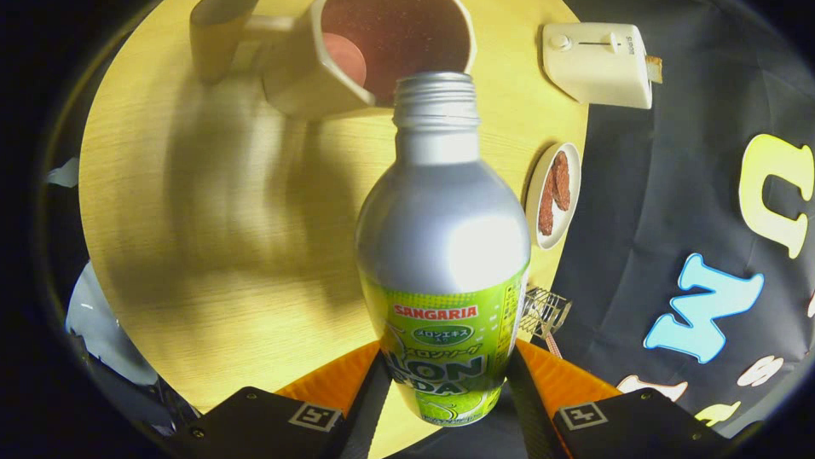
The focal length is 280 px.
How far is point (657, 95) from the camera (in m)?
0.493
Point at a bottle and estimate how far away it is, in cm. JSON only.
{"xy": [442, 248], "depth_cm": 7.7}
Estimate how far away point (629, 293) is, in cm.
64.7
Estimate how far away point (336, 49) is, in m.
0.155
